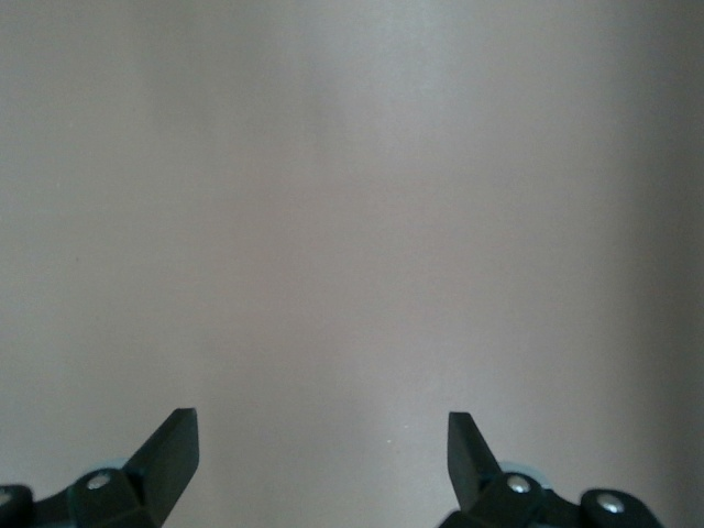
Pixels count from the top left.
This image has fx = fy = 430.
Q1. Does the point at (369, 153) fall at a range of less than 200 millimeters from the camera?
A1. no

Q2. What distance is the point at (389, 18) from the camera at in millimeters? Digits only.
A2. 379

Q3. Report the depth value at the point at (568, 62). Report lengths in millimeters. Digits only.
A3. 379

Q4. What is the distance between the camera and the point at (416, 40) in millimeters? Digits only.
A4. 381

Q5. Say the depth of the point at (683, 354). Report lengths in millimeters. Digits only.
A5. 405

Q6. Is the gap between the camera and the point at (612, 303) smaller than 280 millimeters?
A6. no

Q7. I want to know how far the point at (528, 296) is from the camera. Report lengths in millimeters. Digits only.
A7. 405

